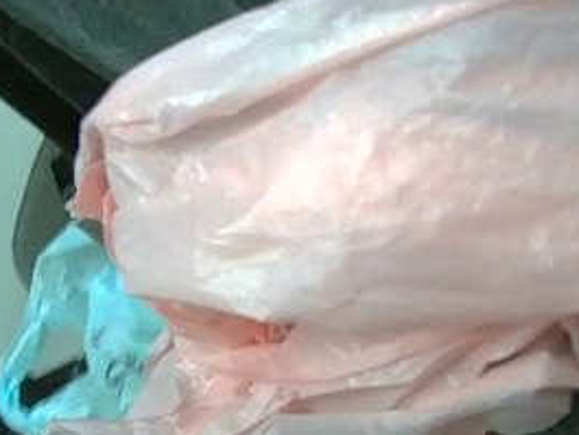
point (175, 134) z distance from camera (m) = 0.07
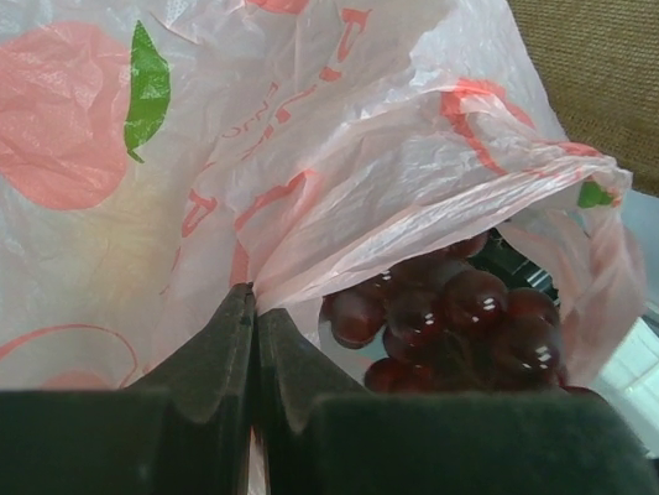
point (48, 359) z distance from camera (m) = 0.21
